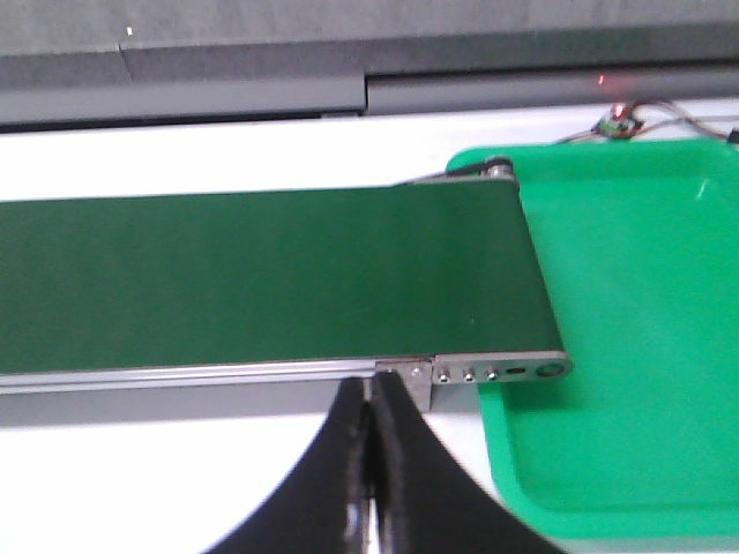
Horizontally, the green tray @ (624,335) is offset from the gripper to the right.
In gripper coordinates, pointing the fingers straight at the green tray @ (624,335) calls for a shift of 17.9 cm right and 12.0 cm down.
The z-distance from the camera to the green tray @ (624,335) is 40.8 cm.
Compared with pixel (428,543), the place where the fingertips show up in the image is higher.
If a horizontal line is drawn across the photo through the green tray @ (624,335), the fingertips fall below it.
